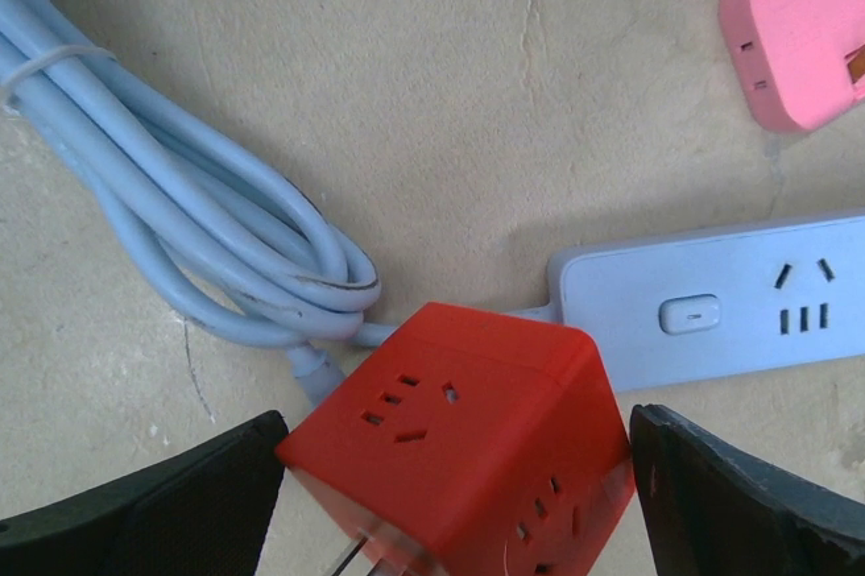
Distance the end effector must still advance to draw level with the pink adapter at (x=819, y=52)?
9.6 cm
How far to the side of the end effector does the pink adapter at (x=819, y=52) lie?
right: 10.8 cm
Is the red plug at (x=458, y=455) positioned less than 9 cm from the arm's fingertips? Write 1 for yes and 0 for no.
1
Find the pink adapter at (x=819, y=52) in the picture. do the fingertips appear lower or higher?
lower
